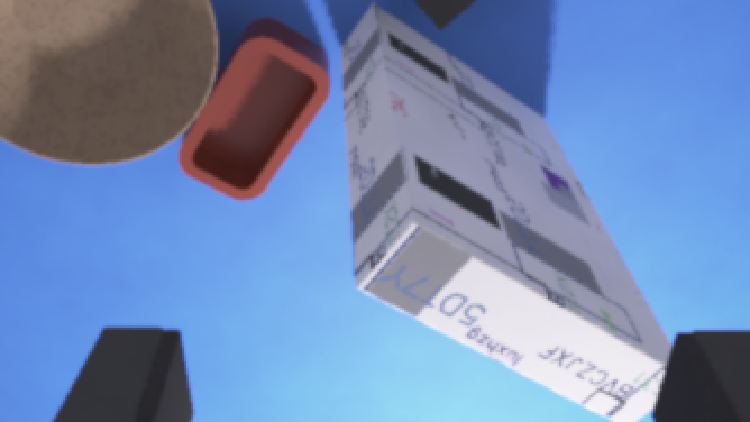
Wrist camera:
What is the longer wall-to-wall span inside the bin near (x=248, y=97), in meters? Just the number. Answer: 0.087
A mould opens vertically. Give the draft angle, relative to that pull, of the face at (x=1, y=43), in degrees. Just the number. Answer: 46
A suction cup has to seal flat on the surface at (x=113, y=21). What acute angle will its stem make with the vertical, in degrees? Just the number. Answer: 0
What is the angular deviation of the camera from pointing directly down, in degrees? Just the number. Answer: 33
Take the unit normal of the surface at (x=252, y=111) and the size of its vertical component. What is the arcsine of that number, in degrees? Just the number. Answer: 90
